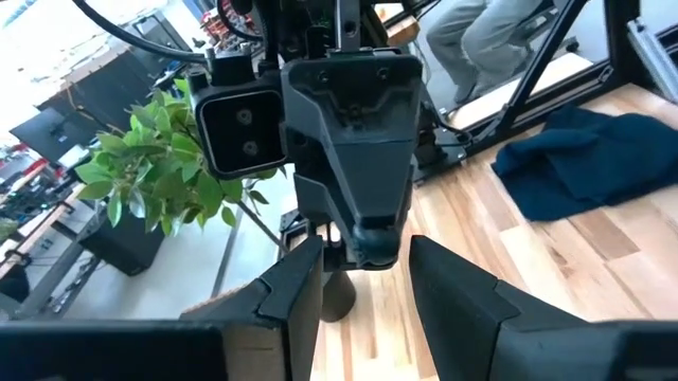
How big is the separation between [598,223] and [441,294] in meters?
0.498

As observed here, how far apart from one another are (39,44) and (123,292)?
282.2 centimetres

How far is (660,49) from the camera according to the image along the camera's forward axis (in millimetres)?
532

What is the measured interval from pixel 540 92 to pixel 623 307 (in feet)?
1.488

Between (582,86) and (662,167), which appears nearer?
(662,167)

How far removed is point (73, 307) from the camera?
3.588 meters

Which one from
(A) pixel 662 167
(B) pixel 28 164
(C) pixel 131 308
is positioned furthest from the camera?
(B) pixel 28 164

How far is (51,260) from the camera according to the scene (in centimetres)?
330.0

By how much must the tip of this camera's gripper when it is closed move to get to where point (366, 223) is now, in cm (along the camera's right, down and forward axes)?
(-0.3, -1.0, -0.7)

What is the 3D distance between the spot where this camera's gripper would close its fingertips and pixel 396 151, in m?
0.035

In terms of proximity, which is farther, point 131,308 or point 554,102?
point 131,308

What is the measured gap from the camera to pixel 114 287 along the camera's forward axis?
11.519ft

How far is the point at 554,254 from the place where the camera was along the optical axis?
0.462 meters

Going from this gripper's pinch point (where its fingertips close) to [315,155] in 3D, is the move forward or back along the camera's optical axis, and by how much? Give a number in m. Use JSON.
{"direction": "forward", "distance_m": 0.066}

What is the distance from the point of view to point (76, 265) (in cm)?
352.8

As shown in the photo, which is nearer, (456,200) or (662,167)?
(662,167)

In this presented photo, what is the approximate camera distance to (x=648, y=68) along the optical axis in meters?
0.549

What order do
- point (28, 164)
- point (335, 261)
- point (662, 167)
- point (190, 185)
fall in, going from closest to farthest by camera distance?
point (335, 261) < point (190, 185) < point (662, 167) < point (28, 164)

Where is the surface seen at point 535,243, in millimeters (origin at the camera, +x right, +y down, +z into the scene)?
(277, 72, 486)

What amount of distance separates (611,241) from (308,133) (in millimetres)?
469

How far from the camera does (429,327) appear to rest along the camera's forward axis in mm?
90

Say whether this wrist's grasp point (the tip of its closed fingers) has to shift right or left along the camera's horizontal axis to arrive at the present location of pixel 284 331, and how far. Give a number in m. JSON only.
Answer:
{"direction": "left", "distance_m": 0.020}

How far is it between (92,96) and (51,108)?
0.408 meters

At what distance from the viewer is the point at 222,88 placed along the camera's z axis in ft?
0.563

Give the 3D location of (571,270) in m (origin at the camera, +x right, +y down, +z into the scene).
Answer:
(0.296, 0.099, 0.436)

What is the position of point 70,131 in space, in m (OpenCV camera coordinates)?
(-2.946, -0.674, 3.697)

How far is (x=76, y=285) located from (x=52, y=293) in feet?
0.718
